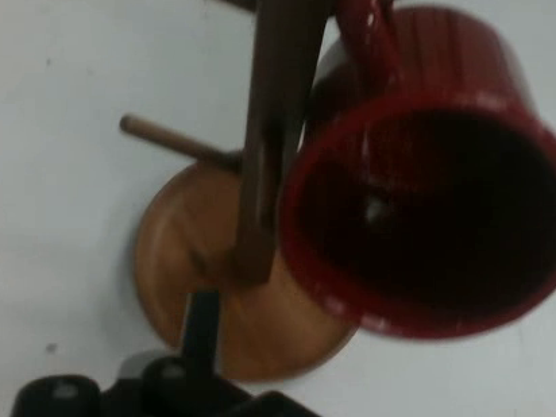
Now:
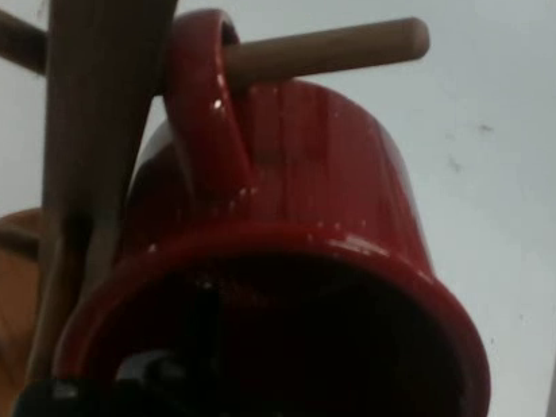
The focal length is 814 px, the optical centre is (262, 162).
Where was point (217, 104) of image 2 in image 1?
[372, 16]
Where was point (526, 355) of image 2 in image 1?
out of view
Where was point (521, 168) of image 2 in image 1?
out of view
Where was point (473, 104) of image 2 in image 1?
out of view
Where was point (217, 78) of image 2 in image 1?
out of view
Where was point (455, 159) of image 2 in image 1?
out of view
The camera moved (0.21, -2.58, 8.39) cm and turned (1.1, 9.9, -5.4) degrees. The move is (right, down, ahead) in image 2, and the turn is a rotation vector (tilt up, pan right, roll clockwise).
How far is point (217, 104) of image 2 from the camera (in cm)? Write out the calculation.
Same point in image 1: (372, 16)
Lens distortion: small
Corrected for the turn = (372, 16) rotated by (-1.1, -9.9, 5.4) degrees = (243, 38)
Parallax in y = 38 − 104 = -66 px
Pixels from centre = 38 − 162 = -124 px
Depth = (focal length × move down − pixels from centre × move ahead) ÷ parallax = (814 × (-2.58) − (-124) × 8.39) ÷ (-66) = (-2100.12 − (-1040.36)) ÷ (-66) = -1059.76 ÷ (-66) = 16.1 cm
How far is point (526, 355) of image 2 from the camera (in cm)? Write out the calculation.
Same point in image 1: out of view, so can't triangulate
Estimated depth ≈ 49.1 cm
